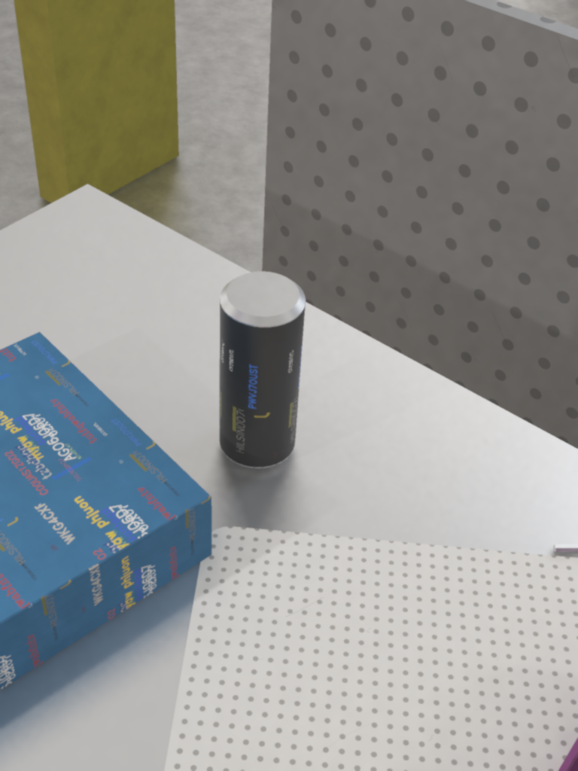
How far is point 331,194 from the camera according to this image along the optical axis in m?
1.16

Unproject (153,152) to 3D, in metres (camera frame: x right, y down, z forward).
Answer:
(-0.346, -0.597, 2.678)

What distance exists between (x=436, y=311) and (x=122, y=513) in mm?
622

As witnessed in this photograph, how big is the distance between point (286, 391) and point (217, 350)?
14.7 cm

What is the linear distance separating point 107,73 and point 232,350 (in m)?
1.94

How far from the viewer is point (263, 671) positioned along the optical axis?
603 millimetres

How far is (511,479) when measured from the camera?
2.367 feet

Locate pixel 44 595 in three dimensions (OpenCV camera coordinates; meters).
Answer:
(-0.132, 0.113, 0.566)

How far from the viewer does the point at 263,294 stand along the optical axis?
64.3 centimetres

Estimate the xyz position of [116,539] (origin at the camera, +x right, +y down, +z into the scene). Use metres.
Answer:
(-0.098, 0.088, 0.595)

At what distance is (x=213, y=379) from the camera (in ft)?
2.56

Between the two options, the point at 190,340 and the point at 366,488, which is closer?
the point at 366,488

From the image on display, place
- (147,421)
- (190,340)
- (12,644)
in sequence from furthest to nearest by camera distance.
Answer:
1. (190,340)
2. (147,421)
3. (12,644)

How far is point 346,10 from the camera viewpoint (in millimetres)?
1021

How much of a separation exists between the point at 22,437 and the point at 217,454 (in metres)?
0.14

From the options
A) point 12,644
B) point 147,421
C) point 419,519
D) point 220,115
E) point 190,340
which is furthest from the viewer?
point 220,115

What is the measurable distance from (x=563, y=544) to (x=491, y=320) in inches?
18.37

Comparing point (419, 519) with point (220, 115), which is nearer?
point (419, 519)

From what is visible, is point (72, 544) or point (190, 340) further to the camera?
point (190, 340)

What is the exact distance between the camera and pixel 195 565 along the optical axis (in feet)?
2.15

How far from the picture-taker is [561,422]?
111.9 centimetres

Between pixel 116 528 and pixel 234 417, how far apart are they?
4.85 inches

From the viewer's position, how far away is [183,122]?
290.2cm
